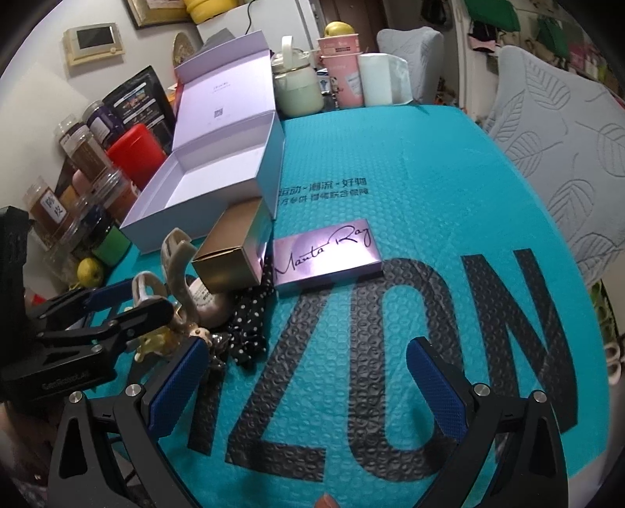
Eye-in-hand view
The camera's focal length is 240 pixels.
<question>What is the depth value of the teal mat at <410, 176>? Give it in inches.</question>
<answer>10 in.</answer>
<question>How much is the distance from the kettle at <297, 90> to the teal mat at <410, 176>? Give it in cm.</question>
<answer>32 cm.</answer>
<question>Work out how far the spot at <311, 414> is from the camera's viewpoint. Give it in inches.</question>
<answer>6 in.</answer>
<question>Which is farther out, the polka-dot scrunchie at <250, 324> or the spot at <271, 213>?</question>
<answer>The spot at <271, 213>.</answer>
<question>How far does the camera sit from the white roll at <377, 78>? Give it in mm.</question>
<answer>348 mm.</answer>
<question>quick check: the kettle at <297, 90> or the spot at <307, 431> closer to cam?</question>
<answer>The spot at <307, 431>.</answer>
